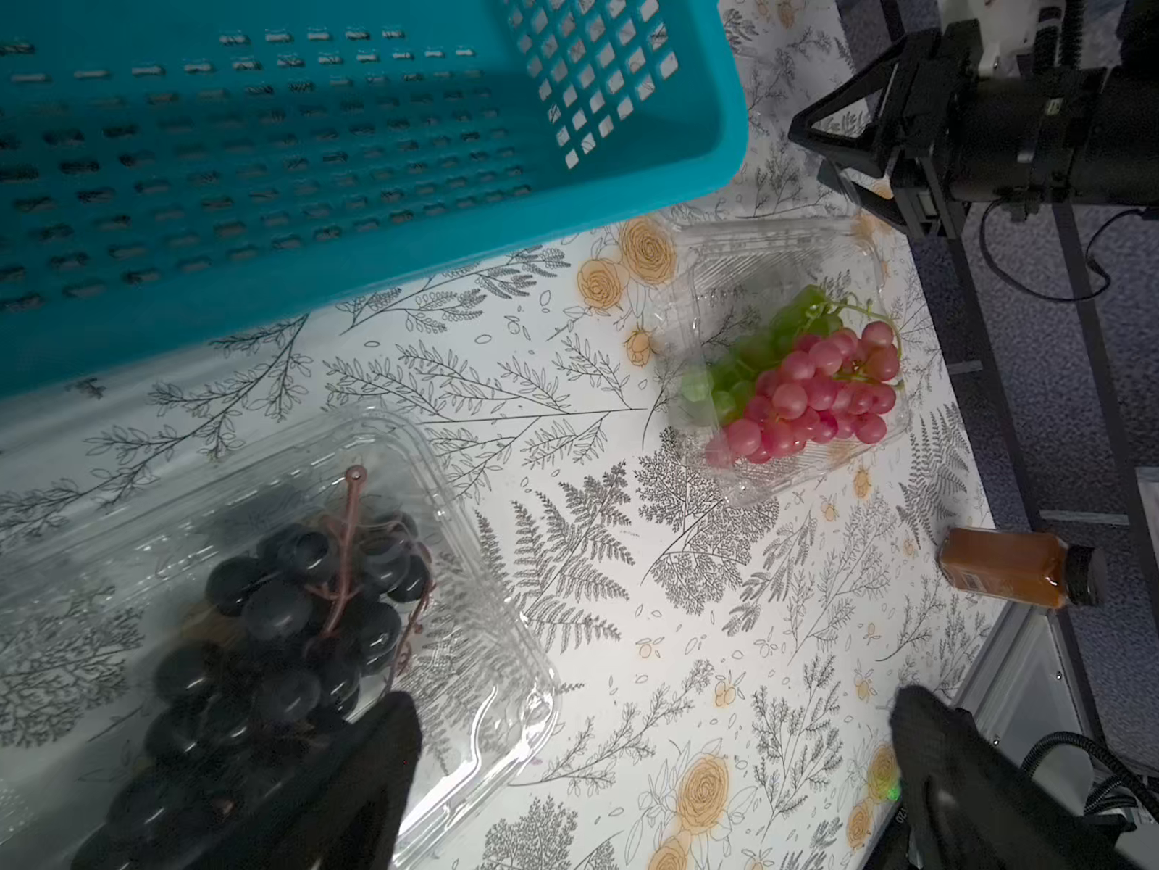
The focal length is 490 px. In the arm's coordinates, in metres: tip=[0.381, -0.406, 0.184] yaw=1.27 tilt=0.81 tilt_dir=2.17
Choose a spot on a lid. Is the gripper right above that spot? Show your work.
Lid: at (1084, 569)
Where the gripper would land: (461, 591)
Offset right in the picture: about 0.417 m
Offset up in the picture: about -0.009 m, ignoring height (the point only appears above the landing spot because of the viewpoint)
Picture right, in the arm's axes = (cos(yaw), sin(yaw)) = (cos(1.27), sin(1.27)) = (0.296, 0.955)
Picture up, in the arm's axes = (-sin(yaw), cos(yaw)) = (-0.955, 0.296)
Move = offset right * picture right + offset up * picture up = 0.417 * (0.296, 0.955) + (-0.009) * (-0.955, 0.296) = (0.132, 0.396) m
New position = tip + move = (0.381, -0.406) + (0.132, 0.396) = (0.513, -0.010) m
Length of the move = sqrt(0.132^2 + 0.396^2) = 0.417 m
Lined up (within 0.02 m)? 0.417 >= 0.02, so no
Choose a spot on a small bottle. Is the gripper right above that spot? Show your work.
Small bottle: at (1026, 566)
Where the gripper would land: (461, 591)
Offset right in the picture: about 0.411 m
Offset up in the picture: about -0.010 m, ignoring height (the point only appears above the landing spot because of the viewpoint)
Picture right, in the arm's axes = (cos(yaw), sin(yaw)) = (cos(1.27), sin(1.27)) = (0.296, 0.955)
Picture up, in the arm's axes = (-sin(yaw), cos(yaw)) = (-0.955, 0.296)
Move = offset right * picture right + offset up * picture up = 0.411 * (0.296, 0.955) + (-0.010) * (-0.955, 0.296) = (0.131, 0.390) m
New position = tip + move = (0.381, -0.406) + (0.131, 0.390) = (0.512, -0.016) m
Length of the move = sqrt(0.131^2 + 0.390^2) = 0.411 m
Lined up (within 0.02 m)? 0.411 >= 0.02, so no
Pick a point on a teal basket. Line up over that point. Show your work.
Teal basket: at (214, 164)
Where the gripper would land: (461, 591)
Offset right in the picture: about -0.100 m
Offset up in the picture: about 0.156 m
Picture right, in the arm's axes = (cos(yaw), sin(yaw)) = (cos(1.27), sin(1.27)) = (0.296, 0.955)
Picture up, in the arm's axes = (-sin(yaw), cos(yaw)) = (-0.955, 0.296)
Move = offset right * picture right + offset up * picture up = -0.100 * (0.296, 0.955) + 0.156 * (-0.955, 0.296) = (-0.179, -0.049) m
New position = tip + move = (0.381, -0.406) + (-0.179, -0.049) = (0.202, -0.455) m
Length of the move = sqrt((-0.179)^2 + (-0.049)^2) = 0.186 m
Already lined up (within 0.02 m)? 0.186 >= 0.02, so no
